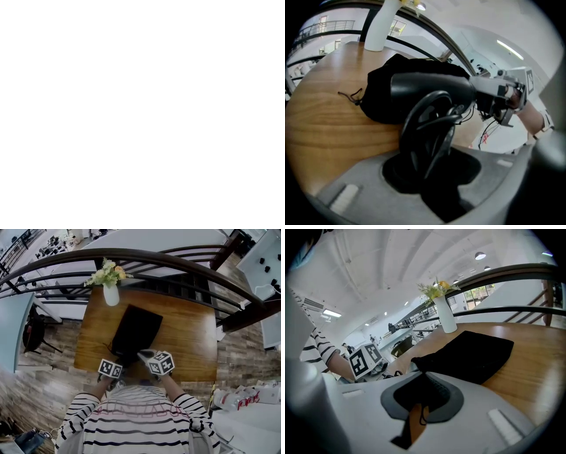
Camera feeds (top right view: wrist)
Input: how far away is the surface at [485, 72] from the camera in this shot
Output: It's 44.9 inches away.
